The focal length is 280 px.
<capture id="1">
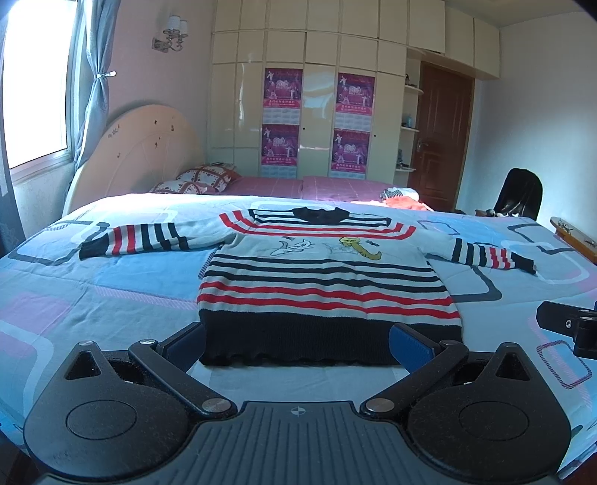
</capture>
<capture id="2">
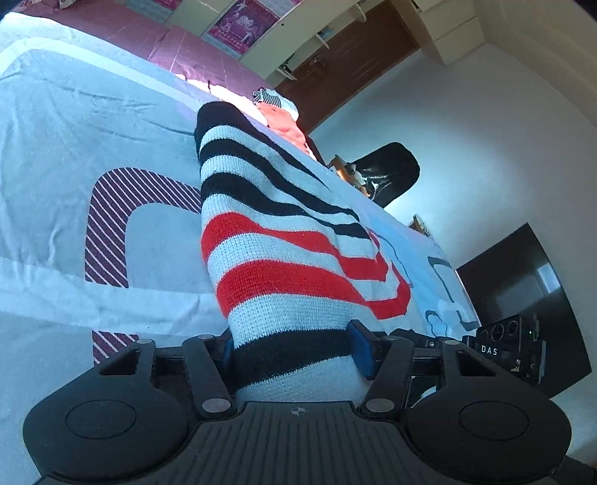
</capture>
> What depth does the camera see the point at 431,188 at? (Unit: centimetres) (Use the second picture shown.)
239.1 centimetres
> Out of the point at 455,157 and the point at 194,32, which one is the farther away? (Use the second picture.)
The point at 455,157
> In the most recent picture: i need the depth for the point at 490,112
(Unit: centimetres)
201.2 centimetres
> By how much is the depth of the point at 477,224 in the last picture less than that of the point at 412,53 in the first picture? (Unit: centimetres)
34.0 centimetres
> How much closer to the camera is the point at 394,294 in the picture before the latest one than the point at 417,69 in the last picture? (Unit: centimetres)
214.6 centimetres
